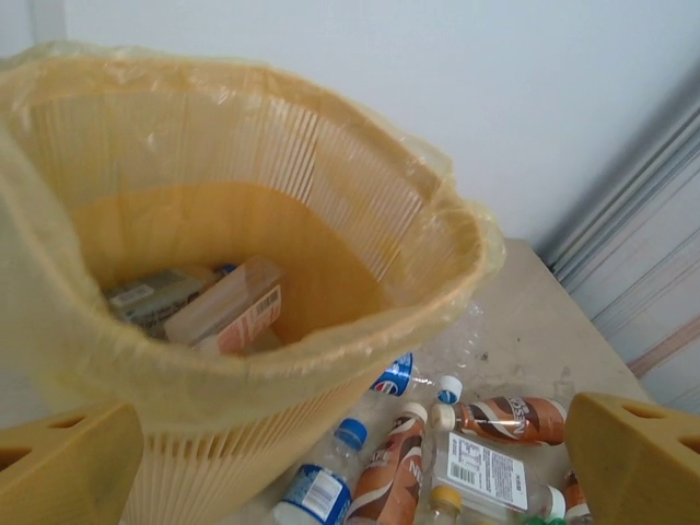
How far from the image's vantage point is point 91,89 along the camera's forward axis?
260 millimetres

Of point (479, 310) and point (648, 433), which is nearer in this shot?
point (648, 433)

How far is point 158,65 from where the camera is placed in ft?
0.925

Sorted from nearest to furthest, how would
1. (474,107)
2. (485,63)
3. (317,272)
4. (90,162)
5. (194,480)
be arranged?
(194,480) < (90,162) < (317,272) < (485,63) < (474,107)

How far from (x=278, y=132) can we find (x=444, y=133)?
0.386 meters

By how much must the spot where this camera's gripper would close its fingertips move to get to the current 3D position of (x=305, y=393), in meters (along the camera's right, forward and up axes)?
(-0.016, 0.071, -0.017)

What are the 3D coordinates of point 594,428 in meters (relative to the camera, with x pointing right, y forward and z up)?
(0.048, 0.082, -0.033)

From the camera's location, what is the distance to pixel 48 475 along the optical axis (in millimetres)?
68

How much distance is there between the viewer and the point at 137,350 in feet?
0.454

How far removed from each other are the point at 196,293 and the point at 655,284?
2.638ft

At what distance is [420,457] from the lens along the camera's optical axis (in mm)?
432

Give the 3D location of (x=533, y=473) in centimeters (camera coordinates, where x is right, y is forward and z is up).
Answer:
(23.0, 51.9, -26.2)

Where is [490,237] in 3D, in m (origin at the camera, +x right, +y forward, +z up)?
(0.090, 0.266, 0.014)

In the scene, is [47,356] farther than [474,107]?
No

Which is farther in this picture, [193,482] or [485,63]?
[485,63]

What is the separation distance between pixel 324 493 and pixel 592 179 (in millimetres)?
820

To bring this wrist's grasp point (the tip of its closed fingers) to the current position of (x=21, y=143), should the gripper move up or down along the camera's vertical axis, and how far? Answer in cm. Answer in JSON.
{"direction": "up", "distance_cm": 9.5}

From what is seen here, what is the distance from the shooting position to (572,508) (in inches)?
17.79

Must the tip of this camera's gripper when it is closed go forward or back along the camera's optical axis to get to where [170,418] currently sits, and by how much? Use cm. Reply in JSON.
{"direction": "forward", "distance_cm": 6.5}

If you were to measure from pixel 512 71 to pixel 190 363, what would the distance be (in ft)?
2.134

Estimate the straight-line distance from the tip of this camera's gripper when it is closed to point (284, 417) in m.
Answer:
0.126

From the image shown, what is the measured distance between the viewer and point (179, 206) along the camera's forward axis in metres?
0.370

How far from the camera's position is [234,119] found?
1.128ft

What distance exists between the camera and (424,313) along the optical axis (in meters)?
0.199

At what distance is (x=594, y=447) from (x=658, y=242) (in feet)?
2.852

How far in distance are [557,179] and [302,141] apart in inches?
25.85

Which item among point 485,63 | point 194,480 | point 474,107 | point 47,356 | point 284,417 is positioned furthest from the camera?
point 474,107
